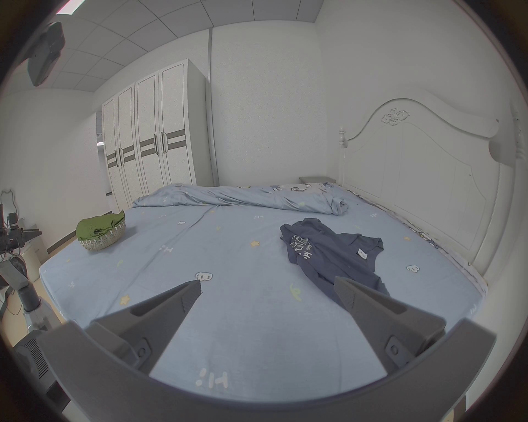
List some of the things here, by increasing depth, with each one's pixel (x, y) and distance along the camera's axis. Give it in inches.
- navy blue t-shirt: [323, 255], 14.0 in
- light blue blanket: [319, 199], 28.0 in

